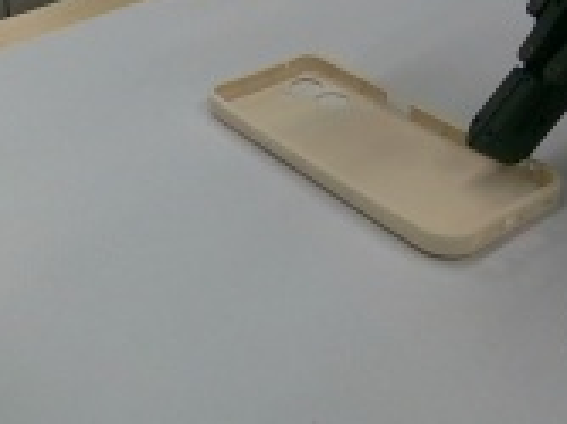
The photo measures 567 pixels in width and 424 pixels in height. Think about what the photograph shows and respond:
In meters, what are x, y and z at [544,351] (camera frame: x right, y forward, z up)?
(0.089, 0.278, -0.048)

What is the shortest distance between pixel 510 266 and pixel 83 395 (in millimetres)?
175

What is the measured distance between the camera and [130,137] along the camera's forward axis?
0.380 metres

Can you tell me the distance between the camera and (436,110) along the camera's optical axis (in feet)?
1.359

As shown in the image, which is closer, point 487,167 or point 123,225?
point 123,225

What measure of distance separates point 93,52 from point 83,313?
238 millimetres

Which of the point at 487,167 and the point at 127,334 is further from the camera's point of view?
the point at 487,167

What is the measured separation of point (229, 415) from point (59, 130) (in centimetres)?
20.4

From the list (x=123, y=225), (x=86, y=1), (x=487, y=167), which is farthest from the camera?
(x=86, y=1)

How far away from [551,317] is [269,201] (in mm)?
122

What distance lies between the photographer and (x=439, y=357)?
0.888 feet

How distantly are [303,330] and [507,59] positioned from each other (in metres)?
0.268

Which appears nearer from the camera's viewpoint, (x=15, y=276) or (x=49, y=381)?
(x=49, y=381)

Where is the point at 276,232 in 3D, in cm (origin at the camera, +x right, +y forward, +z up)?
(-0.4, 32.2, -0.8)

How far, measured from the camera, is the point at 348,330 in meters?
0.278

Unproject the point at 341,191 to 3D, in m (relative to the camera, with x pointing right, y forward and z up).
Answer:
(0.024, 0.343, 0.010)

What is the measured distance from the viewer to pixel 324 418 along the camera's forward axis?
9.70 inches

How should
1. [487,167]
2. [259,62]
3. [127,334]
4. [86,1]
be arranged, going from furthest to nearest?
[86,1], [259,62], [487,167], [127,334]

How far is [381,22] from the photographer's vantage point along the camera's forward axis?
20.07 inches

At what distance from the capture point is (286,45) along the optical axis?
0.477 m

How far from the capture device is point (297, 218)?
33.2cm

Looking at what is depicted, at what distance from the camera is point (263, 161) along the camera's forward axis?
368 millimetres

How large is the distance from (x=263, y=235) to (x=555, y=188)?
0.435 feet
